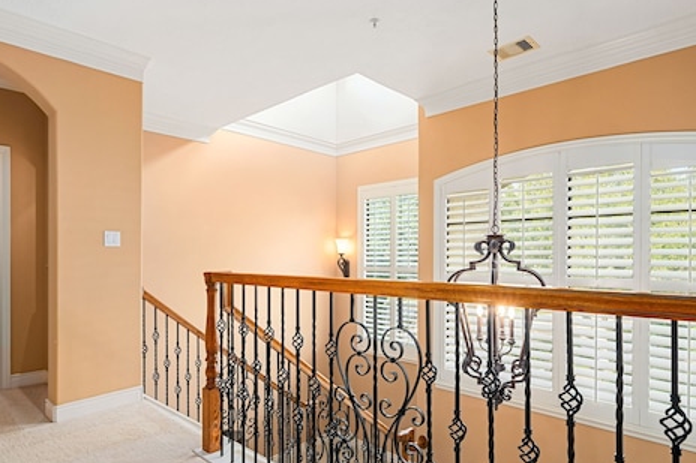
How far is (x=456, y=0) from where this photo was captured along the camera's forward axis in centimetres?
280

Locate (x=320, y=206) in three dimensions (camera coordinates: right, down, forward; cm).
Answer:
(-42, -35, 627)

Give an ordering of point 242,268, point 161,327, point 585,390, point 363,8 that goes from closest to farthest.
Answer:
point 363,8 < point 585,390 < point 161,327 < point 242,268

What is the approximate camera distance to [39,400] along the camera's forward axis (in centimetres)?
316

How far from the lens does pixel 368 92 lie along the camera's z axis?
242 inches

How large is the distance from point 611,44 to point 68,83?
3.80 m

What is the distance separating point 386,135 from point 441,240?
86.8 inches

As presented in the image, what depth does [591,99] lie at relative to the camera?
3527 millimetres

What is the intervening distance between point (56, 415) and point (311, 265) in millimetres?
3751

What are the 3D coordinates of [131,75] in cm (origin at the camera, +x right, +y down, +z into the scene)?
(-165, -117, 329)

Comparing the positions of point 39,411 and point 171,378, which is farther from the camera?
point 171,378

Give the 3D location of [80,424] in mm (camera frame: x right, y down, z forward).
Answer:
(-1787, 1288, 2710)

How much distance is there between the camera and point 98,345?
9.71ft

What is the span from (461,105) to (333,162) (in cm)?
263

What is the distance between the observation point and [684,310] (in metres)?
1.04

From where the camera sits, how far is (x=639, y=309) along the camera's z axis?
1094 millimetres

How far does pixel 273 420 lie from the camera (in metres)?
5.17

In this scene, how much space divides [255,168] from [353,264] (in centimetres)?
190

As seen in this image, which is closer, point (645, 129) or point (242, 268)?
point (645, 129)

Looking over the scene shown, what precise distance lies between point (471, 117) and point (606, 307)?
3.28m

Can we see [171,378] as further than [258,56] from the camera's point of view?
Yes

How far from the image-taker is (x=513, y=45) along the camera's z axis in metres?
3.38

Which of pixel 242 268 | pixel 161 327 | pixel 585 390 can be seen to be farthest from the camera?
pixel 242 268
